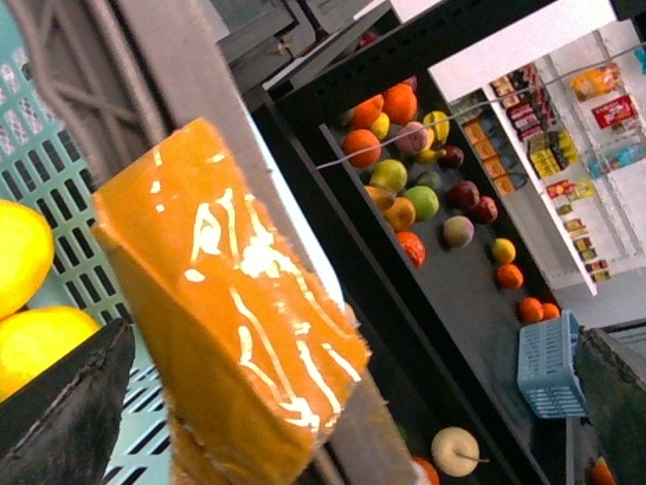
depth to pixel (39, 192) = 13.5 inches
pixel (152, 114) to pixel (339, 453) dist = 2.8 inches
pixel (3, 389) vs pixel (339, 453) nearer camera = Pixel (339, 453)
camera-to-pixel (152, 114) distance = 3.6 inches
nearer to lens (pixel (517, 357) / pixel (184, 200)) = Pixel (184, 200)
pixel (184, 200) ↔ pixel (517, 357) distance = 63.6 inches
